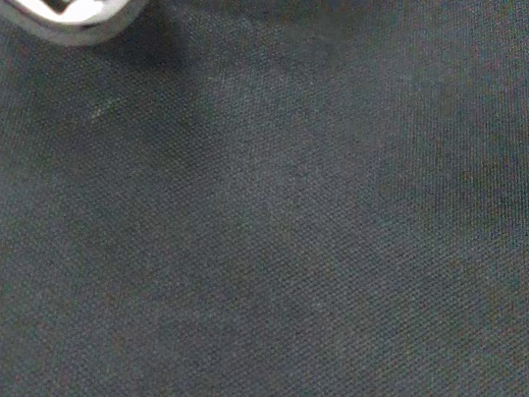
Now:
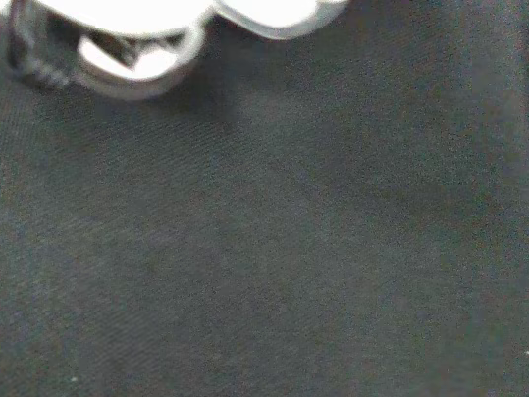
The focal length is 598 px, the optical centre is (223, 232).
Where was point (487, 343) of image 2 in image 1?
out of view
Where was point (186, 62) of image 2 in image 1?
moved
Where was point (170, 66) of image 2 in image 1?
moved
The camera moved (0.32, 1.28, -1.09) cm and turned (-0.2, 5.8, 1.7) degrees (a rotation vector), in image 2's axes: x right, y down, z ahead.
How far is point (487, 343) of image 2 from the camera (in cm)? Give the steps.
In image 1: out of view, so can't triangulate
Depth ~ 12.8 cm
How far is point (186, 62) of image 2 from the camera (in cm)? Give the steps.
In image 1: it moved, so can't triangulate
Depth ~ 13.2 cm
